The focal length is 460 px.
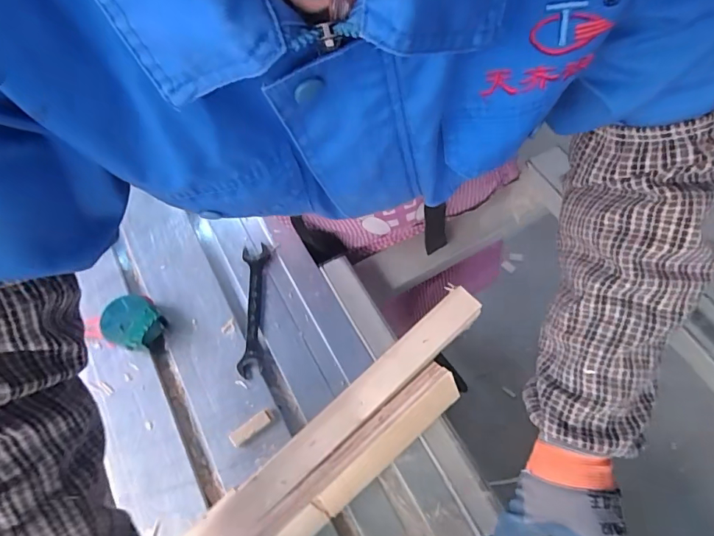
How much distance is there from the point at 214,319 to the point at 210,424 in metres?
0.12

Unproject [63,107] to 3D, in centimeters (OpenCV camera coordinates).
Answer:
(-13.5, -7.4, 21.1)

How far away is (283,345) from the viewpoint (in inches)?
21.88

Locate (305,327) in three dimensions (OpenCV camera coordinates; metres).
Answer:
(-0.063, 0.073, 0.567)

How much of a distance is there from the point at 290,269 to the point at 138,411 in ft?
0.80

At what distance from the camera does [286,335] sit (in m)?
0.56

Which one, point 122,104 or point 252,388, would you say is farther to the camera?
point 252,388

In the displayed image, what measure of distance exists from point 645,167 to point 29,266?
38.8 centimetres

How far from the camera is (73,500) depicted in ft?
1.00

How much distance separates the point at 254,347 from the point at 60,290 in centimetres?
27.8

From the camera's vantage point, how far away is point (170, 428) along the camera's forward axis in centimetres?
51.8

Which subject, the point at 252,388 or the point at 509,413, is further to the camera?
the point at 509,413

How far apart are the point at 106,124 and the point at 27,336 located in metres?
0.15

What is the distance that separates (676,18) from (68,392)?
432mm

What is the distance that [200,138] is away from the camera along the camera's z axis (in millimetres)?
244

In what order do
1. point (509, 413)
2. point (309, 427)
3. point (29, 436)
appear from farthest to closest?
point (509, 413)
point (309, 427)
point (29, 436)

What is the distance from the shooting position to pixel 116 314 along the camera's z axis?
21.61 inches

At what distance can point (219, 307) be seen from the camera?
1.890 ft

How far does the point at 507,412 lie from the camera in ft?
3.98

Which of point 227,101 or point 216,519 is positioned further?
point 216,519

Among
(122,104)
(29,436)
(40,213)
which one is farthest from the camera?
(29,436)

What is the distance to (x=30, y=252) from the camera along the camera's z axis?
256 mm

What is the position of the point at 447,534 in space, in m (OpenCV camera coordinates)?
(0.091, 0.268, 0.461)
